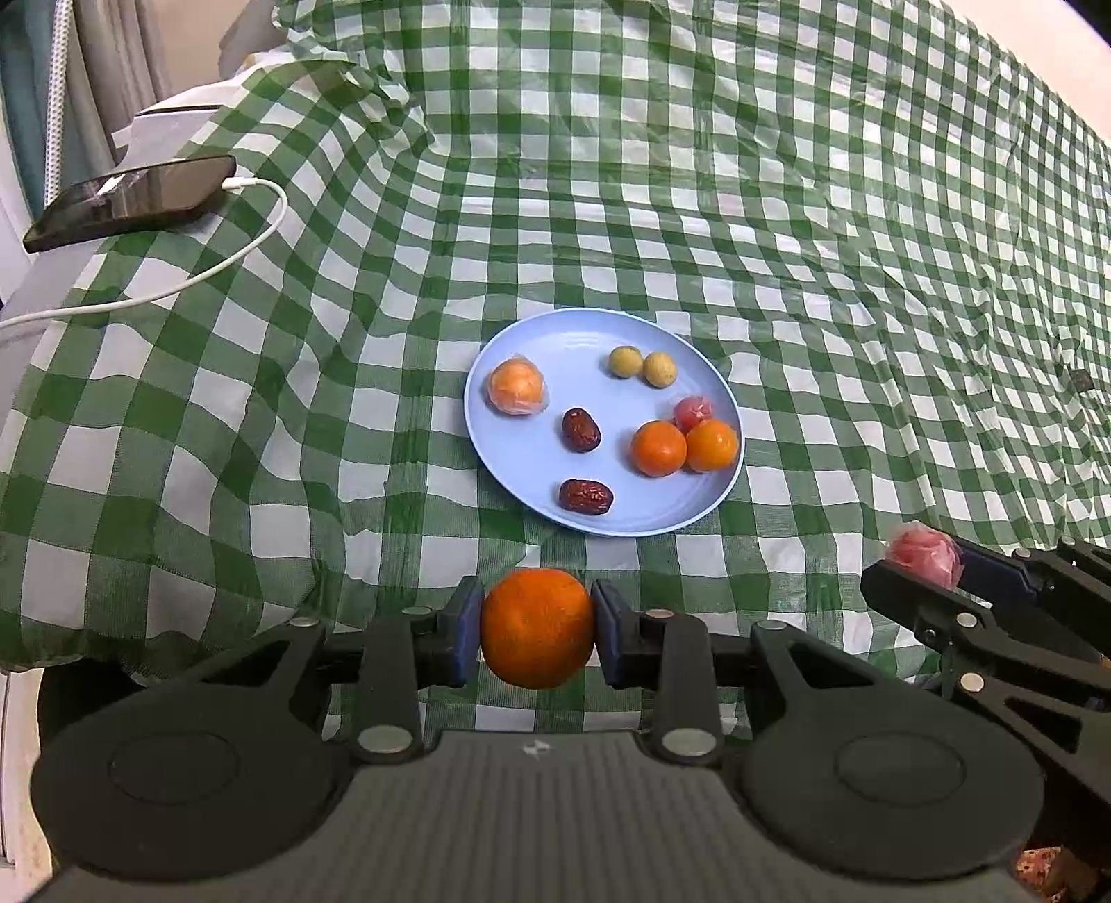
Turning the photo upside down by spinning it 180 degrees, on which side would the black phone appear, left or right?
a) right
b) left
a
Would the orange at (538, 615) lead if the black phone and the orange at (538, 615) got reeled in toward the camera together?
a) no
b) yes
b
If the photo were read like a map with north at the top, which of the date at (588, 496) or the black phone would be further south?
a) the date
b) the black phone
a
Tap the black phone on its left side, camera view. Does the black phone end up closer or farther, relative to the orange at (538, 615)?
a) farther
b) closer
b
